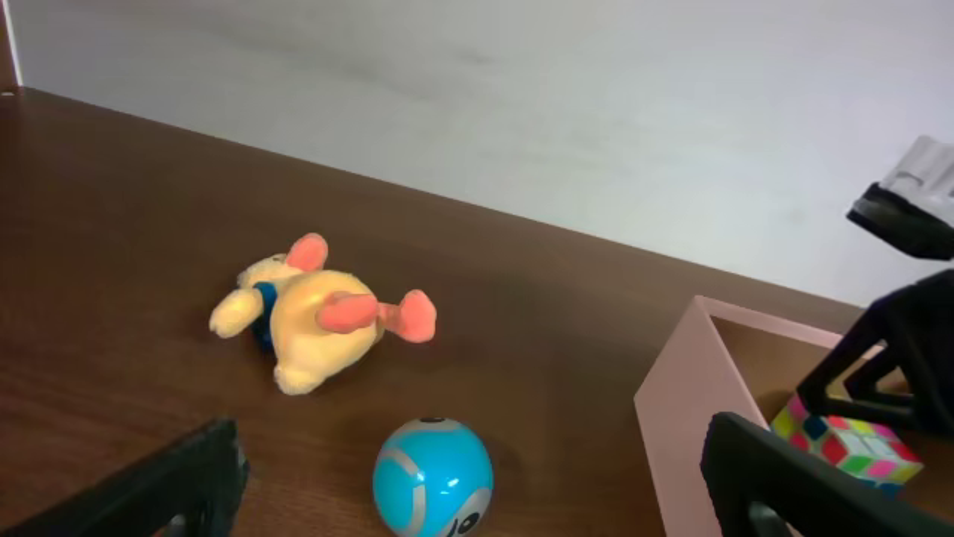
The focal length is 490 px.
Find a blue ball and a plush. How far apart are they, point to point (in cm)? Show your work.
Blue ball: at (433, 467), depth ≈ 21.6 cm
Plush: at (313, 312), depth ≈ 27.7 cm
Offset in the image plane ≈ 9.8 cm
Depth offset = 27.7 − 21.6 = 6.1 cm
Distance = √(offset in the image plane² + depth offset²) = √(9.8² + 6.1²) = 11.5 cm
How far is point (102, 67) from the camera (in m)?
0.55
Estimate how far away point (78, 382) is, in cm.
26.5
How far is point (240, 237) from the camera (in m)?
0.42
